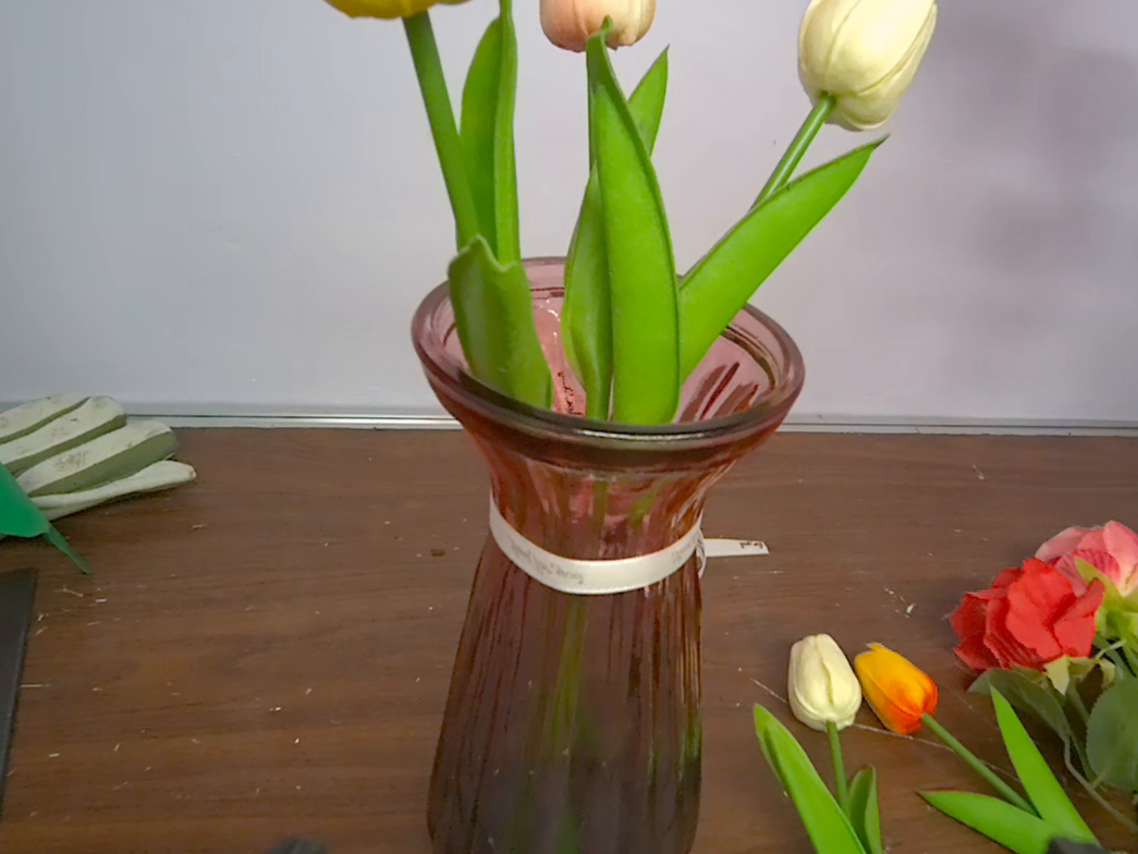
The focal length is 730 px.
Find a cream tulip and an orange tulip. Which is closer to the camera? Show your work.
Cream tulip: at (867, 26), depth ~ 19.4 cm
Orange tulip: at (896, 685), depth ~ 37.4 cm
Comparison: 19.4 < 37.4
Answer: cream tulip
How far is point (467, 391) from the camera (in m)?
0.158
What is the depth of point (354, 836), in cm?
29.0
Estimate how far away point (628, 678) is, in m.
0.211
